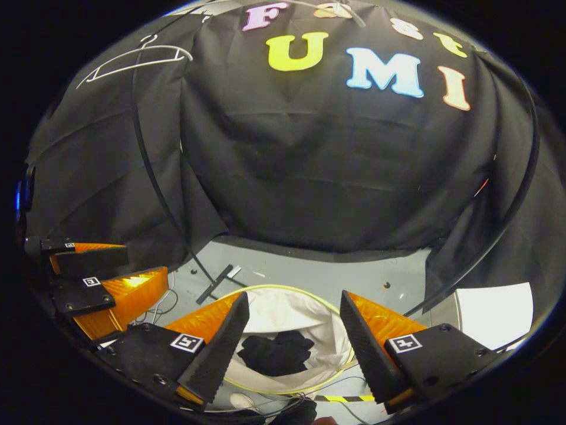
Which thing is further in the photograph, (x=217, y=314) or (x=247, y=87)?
(x=247, y=87)

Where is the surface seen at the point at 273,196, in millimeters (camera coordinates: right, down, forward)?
(-50, -93, 953)

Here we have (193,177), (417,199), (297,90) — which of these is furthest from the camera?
(193,177)

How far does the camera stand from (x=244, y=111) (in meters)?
0.733

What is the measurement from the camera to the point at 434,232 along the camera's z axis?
0.894 metres

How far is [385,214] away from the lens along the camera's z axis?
0.872 metres

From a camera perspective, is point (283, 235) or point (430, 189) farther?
point (283, 235)

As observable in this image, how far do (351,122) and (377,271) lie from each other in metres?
0.936

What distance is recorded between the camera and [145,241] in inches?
35.92

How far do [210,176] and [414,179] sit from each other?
104.2cm

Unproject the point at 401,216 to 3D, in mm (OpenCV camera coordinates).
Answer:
(639, 23, 876)

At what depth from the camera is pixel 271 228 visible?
1.084 m

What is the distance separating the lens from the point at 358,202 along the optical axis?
869mm

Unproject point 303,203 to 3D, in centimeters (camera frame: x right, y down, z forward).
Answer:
(10.1, -4.9, 94.0)

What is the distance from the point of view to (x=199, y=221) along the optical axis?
111.4 cm

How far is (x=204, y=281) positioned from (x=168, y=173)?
75.5 cm

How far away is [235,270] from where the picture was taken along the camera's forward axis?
1.112 metres

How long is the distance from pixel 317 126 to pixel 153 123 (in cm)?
77.1

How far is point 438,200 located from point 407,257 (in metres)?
0.499

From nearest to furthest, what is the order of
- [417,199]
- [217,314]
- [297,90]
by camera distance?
[217,314]
[297,90]
[417,199]

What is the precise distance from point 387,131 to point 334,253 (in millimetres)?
842

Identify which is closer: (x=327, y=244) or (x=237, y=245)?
(x=327, y=244)

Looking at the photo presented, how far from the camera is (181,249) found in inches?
45.83
